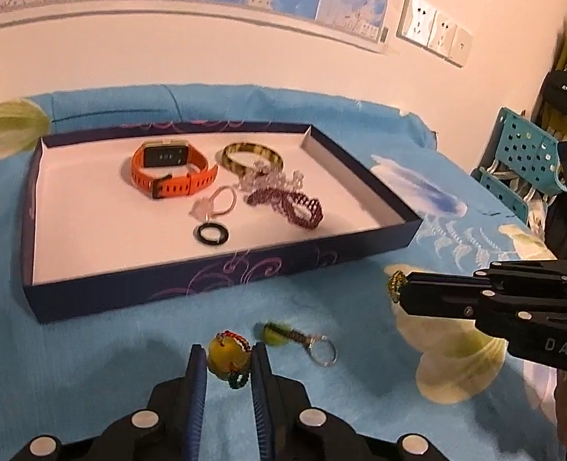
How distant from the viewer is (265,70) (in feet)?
1.415

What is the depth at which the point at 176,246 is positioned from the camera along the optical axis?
0.218m

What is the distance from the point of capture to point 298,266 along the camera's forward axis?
8.86 inches

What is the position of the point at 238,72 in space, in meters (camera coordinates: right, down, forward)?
(-0.052, -0.212, 0.412)

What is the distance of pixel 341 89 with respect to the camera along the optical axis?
20.42 inches

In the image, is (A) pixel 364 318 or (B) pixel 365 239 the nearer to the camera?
(A) pixel 364 318

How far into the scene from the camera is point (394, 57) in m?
0.529

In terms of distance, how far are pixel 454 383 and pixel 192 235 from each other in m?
0.212

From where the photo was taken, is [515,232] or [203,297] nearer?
[203,297]

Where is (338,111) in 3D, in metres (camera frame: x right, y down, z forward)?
(0.091, -0.189, 0.511)

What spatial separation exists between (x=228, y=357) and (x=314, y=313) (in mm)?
98

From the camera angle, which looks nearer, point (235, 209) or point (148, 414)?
point (148, 414)

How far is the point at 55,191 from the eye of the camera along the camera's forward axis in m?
0.227

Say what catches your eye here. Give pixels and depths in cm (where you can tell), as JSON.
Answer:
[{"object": "black ring", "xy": [211, 234]}, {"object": "blue chair", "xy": [520, 156]}, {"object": "dark blue tray", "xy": [224, 279], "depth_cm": 19.5}, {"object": "bangle", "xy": [251, 156]}, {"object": "key ring", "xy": [286, 333]}, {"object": "maroon beaded bracelet", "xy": [287, 203]}]

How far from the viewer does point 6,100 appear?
0.260 metres

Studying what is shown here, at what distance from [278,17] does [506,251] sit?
16.42 inches

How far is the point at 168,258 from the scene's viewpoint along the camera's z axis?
0.680 feet

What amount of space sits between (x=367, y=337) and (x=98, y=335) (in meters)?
0.160
